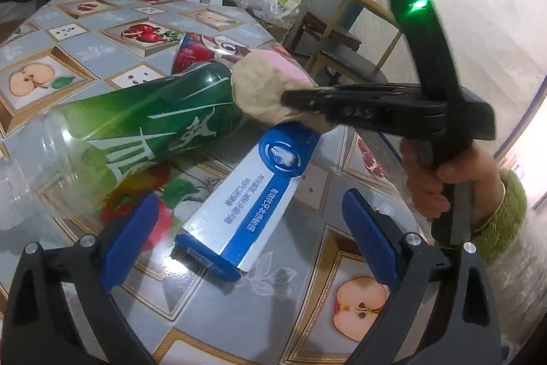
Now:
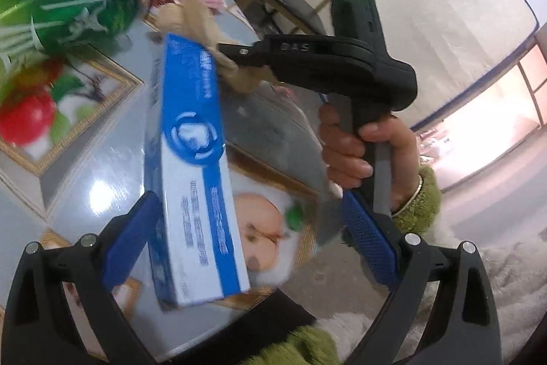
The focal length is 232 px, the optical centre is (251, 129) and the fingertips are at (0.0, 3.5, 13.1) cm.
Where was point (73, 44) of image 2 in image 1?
[182, 150]
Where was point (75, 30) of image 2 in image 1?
[186, 138]
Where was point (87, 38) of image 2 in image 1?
[195, 143]
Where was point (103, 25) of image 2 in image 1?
[212, 129]
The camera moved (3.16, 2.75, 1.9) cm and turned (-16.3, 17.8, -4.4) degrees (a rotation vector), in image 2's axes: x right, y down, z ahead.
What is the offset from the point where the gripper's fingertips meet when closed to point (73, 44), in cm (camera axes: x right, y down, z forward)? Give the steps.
Same point in image 1: (182, 150)
Lens distortion: too large to triangulate
Depth: about 12.8 cm
Right of the camera: about -13.5 cm
Down from the camera: about -6.4 cm
Offset = (right, down, depth) - fingertips = (-13.5, -6.4, 12.8) - (0.0, 3.5, 13.1) = (-13.5, -9.9, -0.3) cm
Is that point where the fingertips would close? no
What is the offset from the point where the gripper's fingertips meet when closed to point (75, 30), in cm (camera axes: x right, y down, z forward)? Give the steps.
Same point in image 1: (186, 138)
Lens distortion: too large to triangulate
Depth: about 11.6 cm
Right of the camera: about -12.4 cm
Down from the camera: about -7.0 cm
Offset = (right, down, depth) - fingertips = (-12.4, -7.0, 11.6) - (0.0, 3.5, 13.1) = (-12.4, -10.5, -1.5) cm
Is that point where the fingertips would close? no
